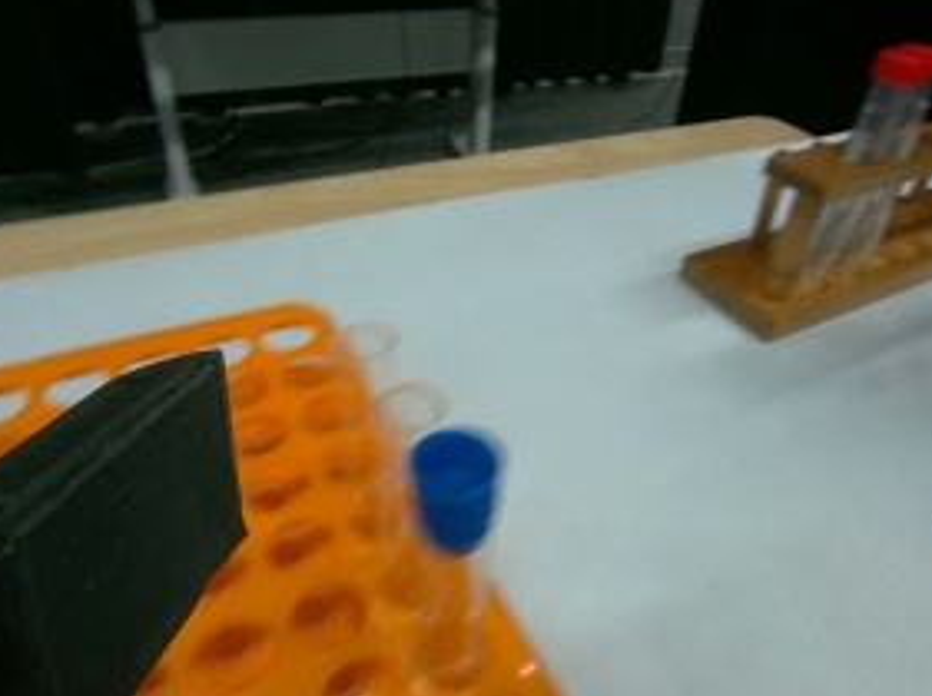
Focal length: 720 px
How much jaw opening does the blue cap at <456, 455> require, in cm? 1.3 cm
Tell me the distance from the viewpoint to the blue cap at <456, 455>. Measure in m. 0.126 m
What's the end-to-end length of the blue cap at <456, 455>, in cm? 2.2 cm
